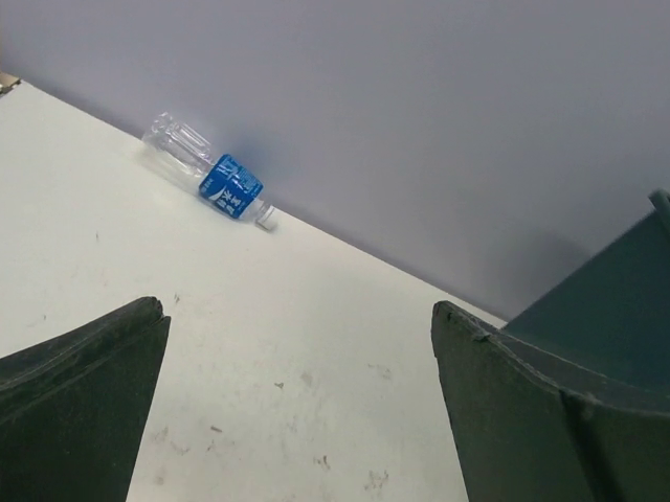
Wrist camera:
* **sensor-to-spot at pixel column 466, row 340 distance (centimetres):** 12
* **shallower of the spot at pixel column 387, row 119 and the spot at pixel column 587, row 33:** spot at pixel column 587, row 33
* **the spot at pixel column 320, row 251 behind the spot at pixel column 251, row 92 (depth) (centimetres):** 11
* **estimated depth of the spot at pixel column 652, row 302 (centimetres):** 46
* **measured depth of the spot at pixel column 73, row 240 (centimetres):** 49
